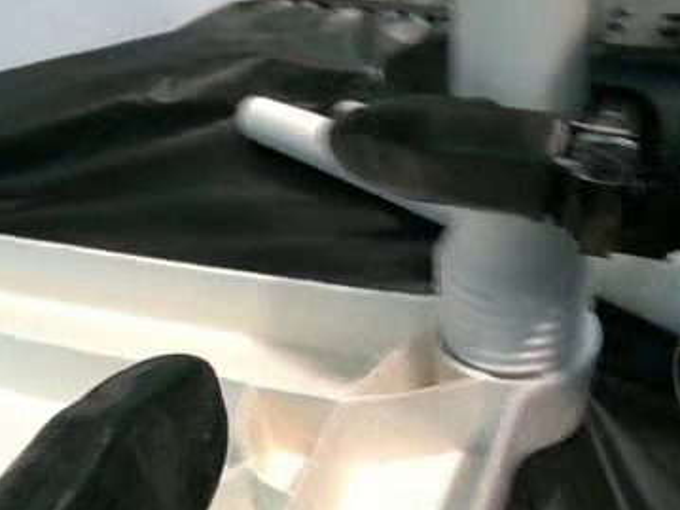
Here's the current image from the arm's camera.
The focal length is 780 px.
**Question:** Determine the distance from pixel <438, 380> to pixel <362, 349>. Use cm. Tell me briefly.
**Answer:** The actual distance between pixel <438, 380> and pixel <362, 349> is close to 3.2 cm.

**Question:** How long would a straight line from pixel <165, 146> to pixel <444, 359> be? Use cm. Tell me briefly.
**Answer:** As the crow flies, pixel <165, 146> to pixel <444, 359> is 21.9 cm.

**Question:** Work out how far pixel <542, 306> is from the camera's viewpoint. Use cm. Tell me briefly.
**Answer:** From the viewpoint of this photo, pixel <542, 306> is 21.1 cm away.

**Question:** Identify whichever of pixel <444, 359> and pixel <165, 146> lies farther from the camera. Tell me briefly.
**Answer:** Of pixel <444, 359> and pixel <165, 146>, the one farther from the camera is pixel <165, 146>.

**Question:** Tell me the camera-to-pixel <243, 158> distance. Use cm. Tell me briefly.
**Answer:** The depth of pixel <243, 158> is 37.7 cm.

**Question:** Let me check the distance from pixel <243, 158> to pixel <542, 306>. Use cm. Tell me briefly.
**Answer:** The Euclidean distance from pixel <243, 158> to pixel <542, 306> measures 20.4 cm.

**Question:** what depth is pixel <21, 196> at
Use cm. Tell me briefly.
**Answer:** Pixel <21, 196> has a depth from the camera of 37.2 cm.

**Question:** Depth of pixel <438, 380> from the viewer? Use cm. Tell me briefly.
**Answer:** From where the picture was taken, pixel <438, 380> is about 23.7 cm away.

